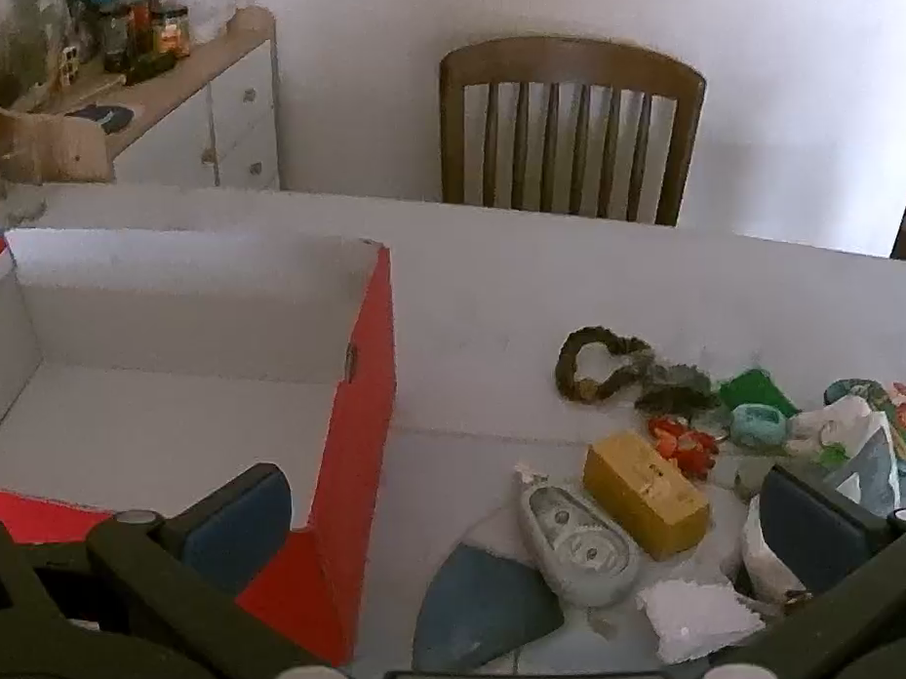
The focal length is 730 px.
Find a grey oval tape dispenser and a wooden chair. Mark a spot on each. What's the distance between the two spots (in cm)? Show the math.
Grey oval tape dispenser: at (578, 543), depth ≈ 35.9 cm
Wooden chair: at (569, 128), depth ≈ 126.3 cm
Difference in the image plane ≈ 42.4 cm
Depth difference = 126.3 - 35.9 = 90.4 cm
Total distance = √(difference in the image plane² + depth difference²) = √(42.4² + 90.4²) = 99.8 cm
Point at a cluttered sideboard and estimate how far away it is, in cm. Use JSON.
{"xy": [184, 103], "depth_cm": 89.4}
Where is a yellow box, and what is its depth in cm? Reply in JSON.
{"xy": [645, 493], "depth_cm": 36.9}
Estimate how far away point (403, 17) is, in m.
1.212
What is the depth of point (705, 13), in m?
1.200
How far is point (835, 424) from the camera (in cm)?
41.9
